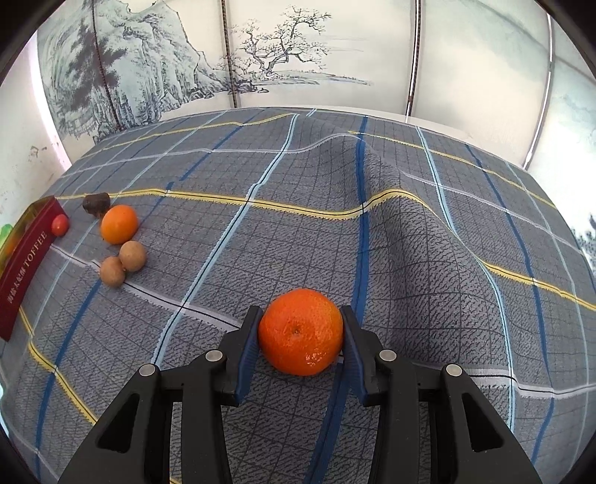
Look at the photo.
Prompt: Identify whichever of the orange at pixel [300, 331] and the spot at [146, 337] lies farther from the camera.
Response: spot at [146, 337]

Prompt: Report the depth value at the spot at [224, 378]. I need it in metres. Leave out the unit.
Response: 0.068

Prompt: Relative to the camera, is the spot at [269, 89] farther off than the spot at [321, 423]? (yes/no)
Response: yes

